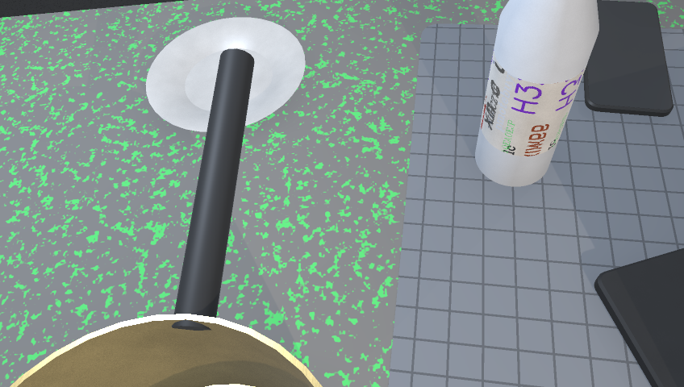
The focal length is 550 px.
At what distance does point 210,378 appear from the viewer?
362 mm

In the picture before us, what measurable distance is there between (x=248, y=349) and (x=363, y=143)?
0.234 metres

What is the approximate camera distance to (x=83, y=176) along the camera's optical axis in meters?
0.490

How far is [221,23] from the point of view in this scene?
56.7 cm

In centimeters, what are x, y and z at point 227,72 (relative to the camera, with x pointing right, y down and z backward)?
(-7.1, -7.5, -34.1)

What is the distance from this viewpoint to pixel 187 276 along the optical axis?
0.292 meters

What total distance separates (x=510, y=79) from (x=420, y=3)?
25.6 cm

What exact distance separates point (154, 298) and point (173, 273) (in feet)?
0.075

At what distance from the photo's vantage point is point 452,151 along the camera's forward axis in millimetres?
469

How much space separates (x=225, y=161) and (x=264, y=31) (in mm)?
280

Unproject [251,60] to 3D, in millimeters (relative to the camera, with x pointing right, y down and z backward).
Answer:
(-58, -85, -352)

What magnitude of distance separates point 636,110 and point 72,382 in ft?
1.516

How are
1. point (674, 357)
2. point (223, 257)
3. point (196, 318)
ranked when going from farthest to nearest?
point (674, 357)
point (223, 257)
point (196, 318)

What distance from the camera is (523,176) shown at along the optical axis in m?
0.432

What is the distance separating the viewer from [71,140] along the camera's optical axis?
51.5 centimetres

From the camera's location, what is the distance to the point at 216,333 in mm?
292

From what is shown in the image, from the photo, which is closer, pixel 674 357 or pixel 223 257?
pixel 223 257

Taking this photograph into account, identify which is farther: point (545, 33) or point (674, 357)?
point (674, 357)

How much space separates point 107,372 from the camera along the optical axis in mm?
310

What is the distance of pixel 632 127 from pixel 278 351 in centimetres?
36.4

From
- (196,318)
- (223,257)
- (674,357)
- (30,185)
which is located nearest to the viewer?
(196,318)

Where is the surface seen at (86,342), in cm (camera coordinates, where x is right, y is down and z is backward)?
(-13.0, 7.6, -28.1)

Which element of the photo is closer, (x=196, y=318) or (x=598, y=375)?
(x=196, y=318)
